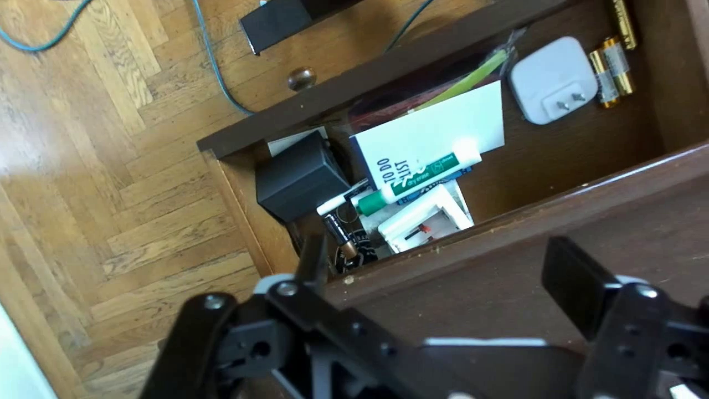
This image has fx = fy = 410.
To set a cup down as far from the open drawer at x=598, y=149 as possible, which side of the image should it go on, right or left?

left

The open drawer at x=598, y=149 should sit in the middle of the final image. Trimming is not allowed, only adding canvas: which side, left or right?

right

